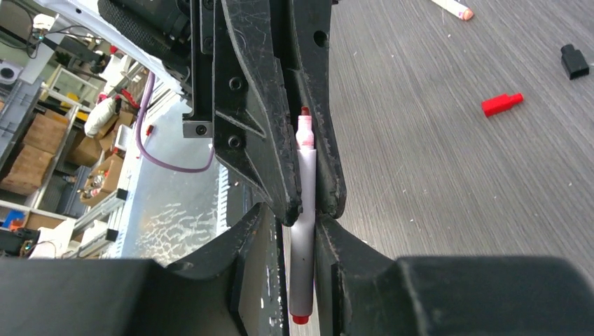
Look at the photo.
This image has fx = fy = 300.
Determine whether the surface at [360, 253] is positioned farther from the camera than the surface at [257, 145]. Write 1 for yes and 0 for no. 0
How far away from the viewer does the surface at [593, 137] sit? about 25 cm
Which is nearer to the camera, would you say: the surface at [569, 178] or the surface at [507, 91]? the surface at [569, 178]
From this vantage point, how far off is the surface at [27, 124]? about 323 cm
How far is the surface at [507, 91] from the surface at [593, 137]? about 8 cm
